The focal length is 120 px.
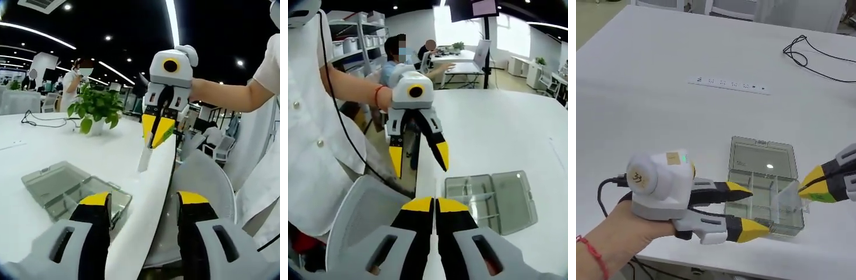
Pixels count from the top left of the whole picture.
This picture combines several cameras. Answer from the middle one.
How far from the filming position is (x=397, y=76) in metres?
0.190

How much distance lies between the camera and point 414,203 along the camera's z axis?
0.300ft

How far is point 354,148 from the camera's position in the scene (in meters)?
0.242

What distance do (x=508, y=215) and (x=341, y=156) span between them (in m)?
0.388

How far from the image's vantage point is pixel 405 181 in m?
1.103

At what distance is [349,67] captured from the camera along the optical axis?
1.641 m

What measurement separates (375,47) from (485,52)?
2.162m

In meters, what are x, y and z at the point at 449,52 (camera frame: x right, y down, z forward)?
(0.460, -1.981, 2.239)

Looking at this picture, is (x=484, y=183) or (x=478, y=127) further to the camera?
(x=478, y=127)

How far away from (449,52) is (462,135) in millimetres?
2628

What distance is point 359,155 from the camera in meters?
0.257

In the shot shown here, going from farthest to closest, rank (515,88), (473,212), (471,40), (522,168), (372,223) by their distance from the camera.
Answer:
(471,40)
(515,88)
(522,168)
(473,212)
(372,223)

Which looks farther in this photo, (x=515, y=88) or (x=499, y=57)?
(x=499, y=57)

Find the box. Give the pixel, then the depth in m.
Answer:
(490, 197), 0.247 m

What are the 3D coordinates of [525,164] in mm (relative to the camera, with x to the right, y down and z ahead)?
(317, 80, 304)

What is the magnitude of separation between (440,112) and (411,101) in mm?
361

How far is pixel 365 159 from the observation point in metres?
0.301

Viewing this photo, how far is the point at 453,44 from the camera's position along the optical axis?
233.5 centimetres
